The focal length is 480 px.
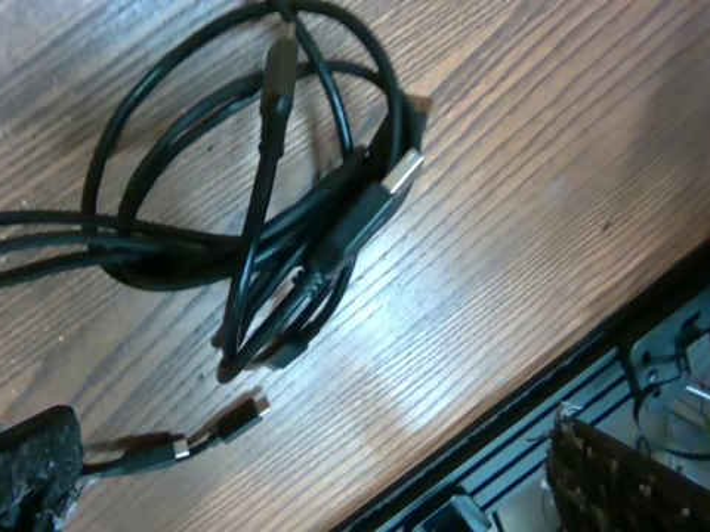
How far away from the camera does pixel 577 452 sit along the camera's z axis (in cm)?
8.9

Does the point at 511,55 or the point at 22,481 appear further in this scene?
the point at 511,55

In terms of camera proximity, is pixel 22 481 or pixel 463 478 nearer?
pixel 22 481

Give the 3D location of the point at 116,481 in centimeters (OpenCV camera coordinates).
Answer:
(-12.3, 11.1, 23.7)

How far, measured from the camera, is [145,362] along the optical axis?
8.61 inches

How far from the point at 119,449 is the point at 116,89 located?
17.1 centimetres

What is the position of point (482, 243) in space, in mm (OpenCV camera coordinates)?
(68, -12, 264)

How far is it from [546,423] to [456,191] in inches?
6.66

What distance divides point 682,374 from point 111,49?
0.376m

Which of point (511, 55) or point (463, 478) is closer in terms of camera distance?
point (511, 55)

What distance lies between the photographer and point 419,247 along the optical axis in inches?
9.83

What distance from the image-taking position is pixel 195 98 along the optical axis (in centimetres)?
18.5

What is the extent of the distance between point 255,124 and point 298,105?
0.78 inches

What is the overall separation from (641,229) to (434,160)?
156mm

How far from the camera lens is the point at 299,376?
253 mm

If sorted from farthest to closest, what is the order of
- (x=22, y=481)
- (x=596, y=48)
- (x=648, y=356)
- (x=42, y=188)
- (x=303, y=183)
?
(x=648, y=356) → (x=596, y=48) → (x=303, y=183) → (x=42, y=188) → (x=22, y=481)

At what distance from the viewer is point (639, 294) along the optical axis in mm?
327

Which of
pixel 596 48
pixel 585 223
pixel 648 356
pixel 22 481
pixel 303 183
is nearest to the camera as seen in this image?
pixel 22 481

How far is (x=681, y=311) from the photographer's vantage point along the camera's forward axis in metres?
0.302

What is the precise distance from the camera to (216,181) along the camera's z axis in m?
0.199

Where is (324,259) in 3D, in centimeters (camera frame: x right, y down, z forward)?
(-0.8, -0.2, 12.9)

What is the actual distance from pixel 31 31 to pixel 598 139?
0.867 feet

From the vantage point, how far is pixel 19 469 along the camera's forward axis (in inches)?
2.84
